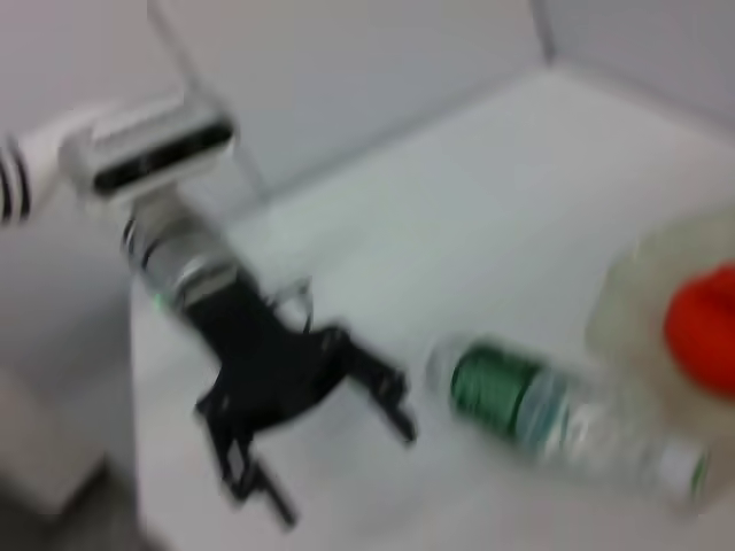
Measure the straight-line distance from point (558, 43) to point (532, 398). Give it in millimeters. 551 millimeters
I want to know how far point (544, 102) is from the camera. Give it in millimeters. 823 millimeters
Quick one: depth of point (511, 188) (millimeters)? 701 millimeters
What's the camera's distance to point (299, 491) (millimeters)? 495 millimeters
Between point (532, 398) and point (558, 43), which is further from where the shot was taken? point (558, 43)
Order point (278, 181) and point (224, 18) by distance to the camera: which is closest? point (224, 18)
